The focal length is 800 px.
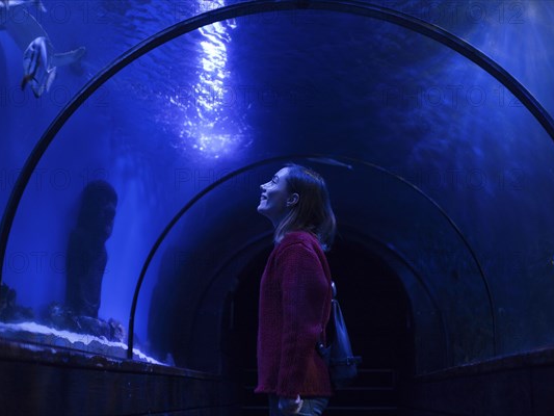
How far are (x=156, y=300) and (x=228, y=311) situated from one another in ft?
10.1

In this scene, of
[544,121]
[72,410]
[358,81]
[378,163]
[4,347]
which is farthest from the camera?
[378,163]

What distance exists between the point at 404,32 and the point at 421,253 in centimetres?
725

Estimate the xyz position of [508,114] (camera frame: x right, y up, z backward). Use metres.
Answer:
(2.82, 1.13, -9.69)

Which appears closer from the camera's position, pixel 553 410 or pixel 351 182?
pixel 553 410

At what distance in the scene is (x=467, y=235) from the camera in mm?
13244

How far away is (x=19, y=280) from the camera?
8.79 metres

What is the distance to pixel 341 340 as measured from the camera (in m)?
4.22

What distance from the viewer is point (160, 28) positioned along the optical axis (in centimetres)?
876

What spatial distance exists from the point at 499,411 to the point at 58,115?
5.22 m

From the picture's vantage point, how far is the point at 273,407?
396cm

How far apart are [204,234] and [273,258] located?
10754 millimetres

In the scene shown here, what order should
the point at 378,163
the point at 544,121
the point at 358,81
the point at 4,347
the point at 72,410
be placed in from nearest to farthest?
the point at 4,347, the point at 72,410, the point at 544,121, the point at 358,81, the point at 378,163

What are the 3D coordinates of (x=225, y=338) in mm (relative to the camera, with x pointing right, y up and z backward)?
(-1090, -2736, -16687)

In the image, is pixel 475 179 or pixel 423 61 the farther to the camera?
pixel 475 179

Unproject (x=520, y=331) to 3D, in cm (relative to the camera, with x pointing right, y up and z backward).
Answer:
(359, -182, -1174)

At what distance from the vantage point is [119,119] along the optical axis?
10.0 metres

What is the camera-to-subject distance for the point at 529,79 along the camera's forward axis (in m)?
8.68

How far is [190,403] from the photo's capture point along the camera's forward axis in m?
11.1

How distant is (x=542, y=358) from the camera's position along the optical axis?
14.5 ft

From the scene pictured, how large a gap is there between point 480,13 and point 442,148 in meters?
3.57

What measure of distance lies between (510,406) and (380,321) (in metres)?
14.3

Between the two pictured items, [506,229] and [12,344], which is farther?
[506,229]
